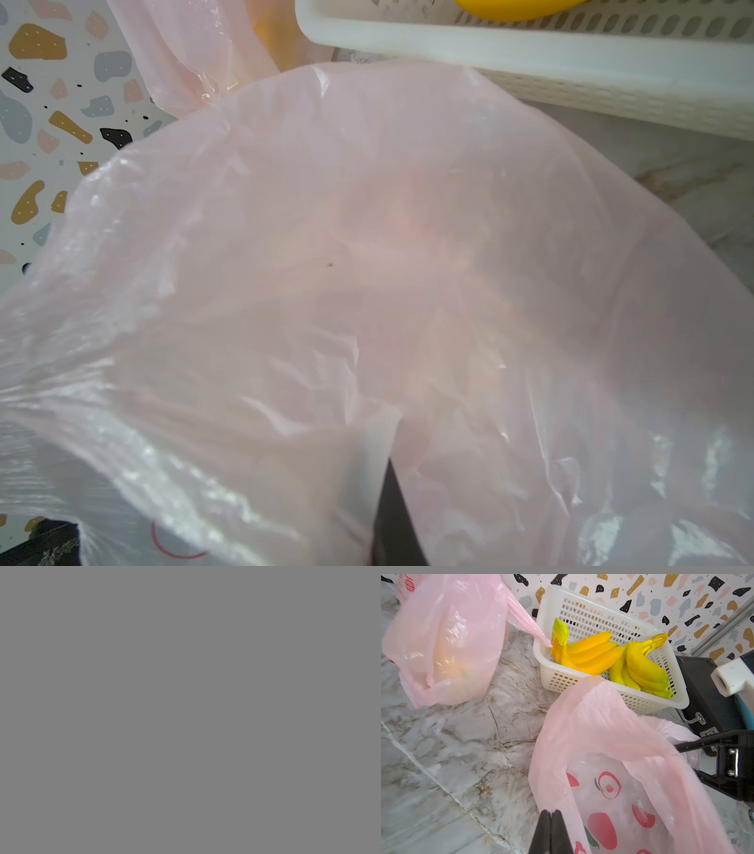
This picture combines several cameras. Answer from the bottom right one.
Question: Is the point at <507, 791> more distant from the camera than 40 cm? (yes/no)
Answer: No

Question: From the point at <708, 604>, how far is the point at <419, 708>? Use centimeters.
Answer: My estimate is 85.1 cm.

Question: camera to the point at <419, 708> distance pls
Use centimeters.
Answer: I'd say 27.1 cm.

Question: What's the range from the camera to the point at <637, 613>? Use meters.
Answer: That's 0.591 m.

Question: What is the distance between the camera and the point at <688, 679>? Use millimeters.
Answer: It's about 528 mm away.

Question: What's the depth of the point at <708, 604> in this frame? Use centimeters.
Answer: The depth is 60.9 cm.

